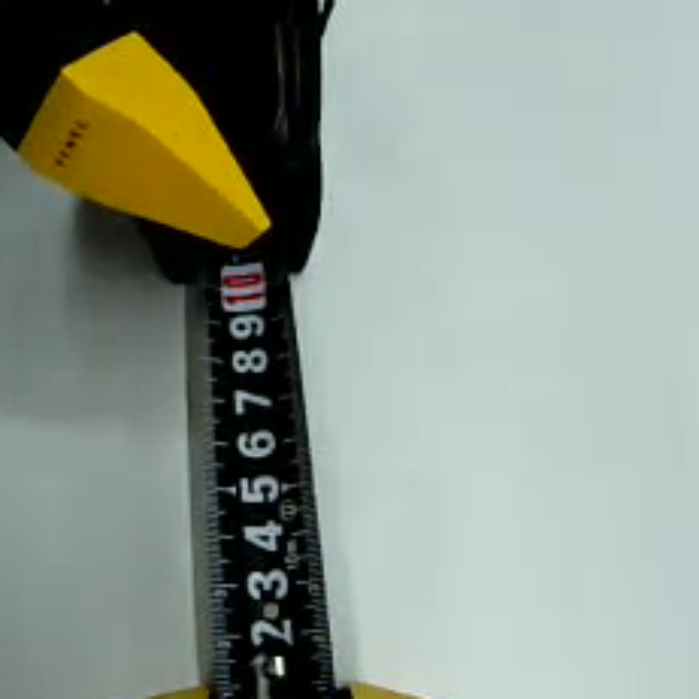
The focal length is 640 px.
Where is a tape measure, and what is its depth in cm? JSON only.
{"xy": [267, 636], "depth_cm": 11.0}
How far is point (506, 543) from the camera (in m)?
0.135
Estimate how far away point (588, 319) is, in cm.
15.6
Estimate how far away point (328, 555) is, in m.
0.136
